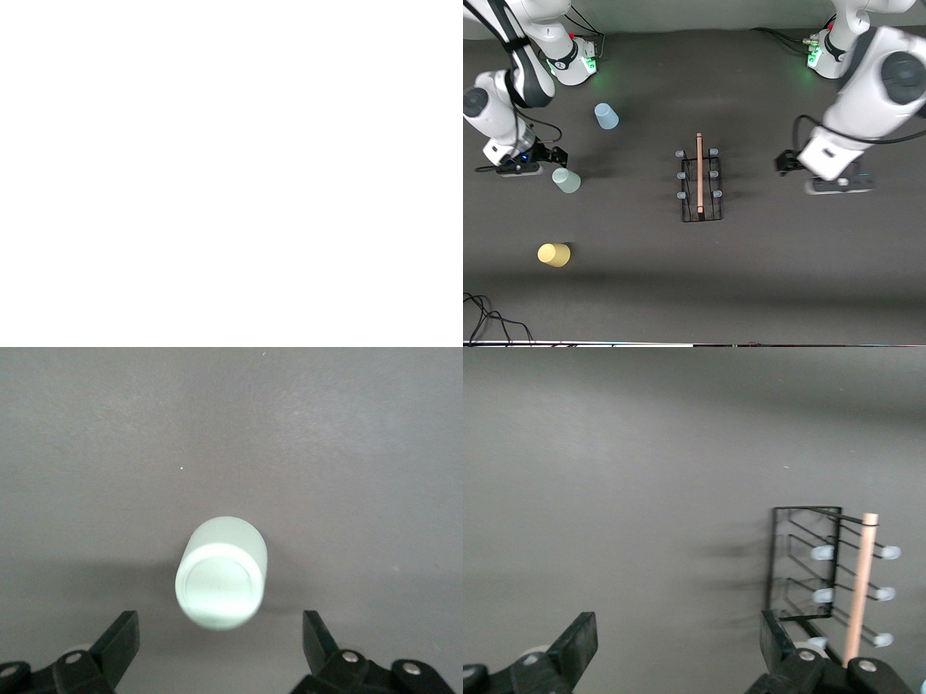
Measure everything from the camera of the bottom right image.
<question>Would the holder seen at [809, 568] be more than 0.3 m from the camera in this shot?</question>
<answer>yes</answer>
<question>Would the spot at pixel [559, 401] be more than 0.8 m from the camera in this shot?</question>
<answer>no</answer>
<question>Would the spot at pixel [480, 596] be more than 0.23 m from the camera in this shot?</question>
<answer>yes</answer>
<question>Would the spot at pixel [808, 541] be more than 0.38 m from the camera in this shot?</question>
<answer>yes</answer>
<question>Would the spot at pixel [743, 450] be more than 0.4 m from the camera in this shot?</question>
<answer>yes</answer>
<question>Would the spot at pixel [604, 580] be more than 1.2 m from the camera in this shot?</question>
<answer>no</answer>
